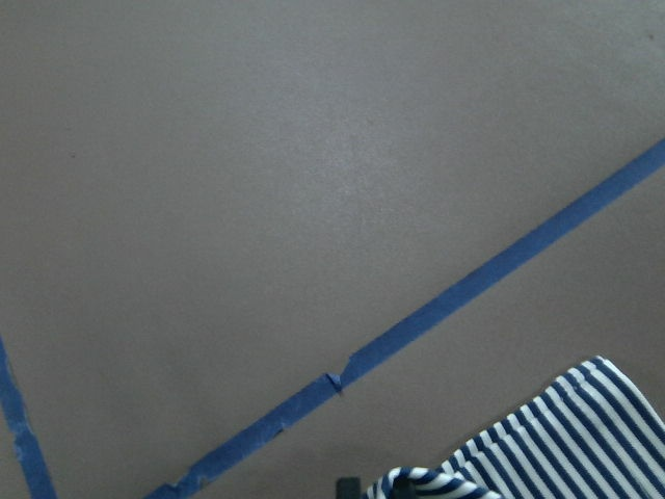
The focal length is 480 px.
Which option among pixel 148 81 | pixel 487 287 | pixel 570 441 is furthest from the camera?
pixel 148 81

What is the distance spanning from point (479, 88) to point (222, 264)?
0.524 feet

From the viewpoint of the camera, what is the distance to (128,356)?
0.22 meters

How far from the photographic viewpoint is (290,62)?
276mm

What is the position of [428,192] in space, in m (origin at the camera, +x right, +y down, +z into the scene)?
(0.046, -0.026, 0.231)

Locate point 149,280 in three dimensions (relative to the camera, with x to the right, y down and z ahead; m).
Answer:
(-0.089, 0.016, 0.232)

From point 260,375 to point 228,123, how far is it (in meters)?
0.14

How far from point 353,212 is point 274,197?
0.04 metres

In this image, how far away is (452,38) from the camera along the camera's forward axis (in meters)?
0.27

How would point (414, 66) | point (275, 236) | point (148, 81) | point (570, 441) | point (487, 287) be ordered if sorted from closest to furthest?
point (570, 441) → point (487, 287) → point (275, 236) → point (414, 66) → point (148, 81)

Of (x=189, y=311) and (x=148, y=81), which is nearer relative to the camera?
(x=189, y=311)

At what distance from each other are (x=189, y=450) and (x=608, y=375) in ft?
0.55

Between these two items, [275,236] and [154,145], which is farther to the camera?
[154,145]

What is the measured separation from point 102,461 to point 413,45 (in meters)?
0.26

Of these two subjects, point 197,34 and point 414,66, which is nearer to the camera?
point 414,66

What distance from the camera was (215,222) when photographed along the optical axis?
239 millimetres

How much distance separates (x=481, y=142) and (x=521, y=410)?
12.6cm

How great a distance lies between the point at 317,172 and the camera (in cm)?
24.4

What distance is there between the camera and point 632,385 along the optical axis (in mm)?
181

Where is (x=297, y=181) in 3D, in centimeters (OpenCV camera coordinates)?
(-1.8, -3.4, 24.3)

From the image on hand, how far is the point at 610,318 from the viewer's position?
196mm

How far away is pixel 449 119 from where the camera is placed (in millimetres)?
246

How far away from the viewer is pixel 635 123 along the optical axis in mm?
231
